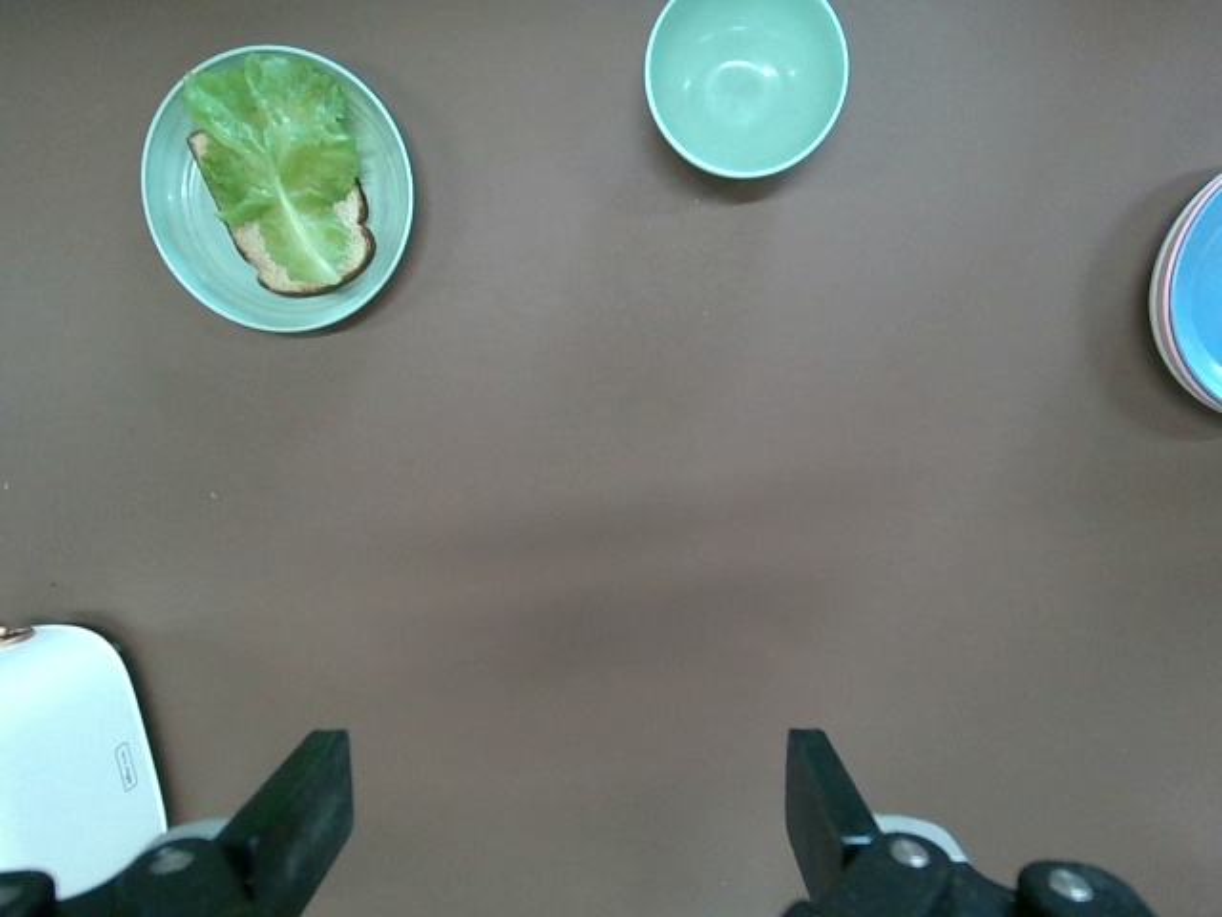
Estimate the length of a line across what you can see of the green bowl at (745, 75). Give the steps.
Physical span ~ 13.7 cm
Edges: (646, 89), (846, 89)
Apparent span = 846 - 646 = 200 px
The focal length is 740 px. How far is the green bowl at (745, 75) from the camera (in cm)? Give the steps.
Distance from the camera = focal length * physical span / apparent span = 740 * 13.7 / 200 = 50.7 cm
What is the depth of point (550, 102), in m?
0.538
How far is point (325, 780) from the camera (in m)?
0.137
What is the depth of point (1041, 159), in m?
0.535
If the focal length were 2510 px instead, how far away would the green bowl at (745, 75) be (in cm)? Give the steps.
Distance from the camera = focal length * physical span / apparent span = 2510 * 13.7 / 200 = 171.9 cm
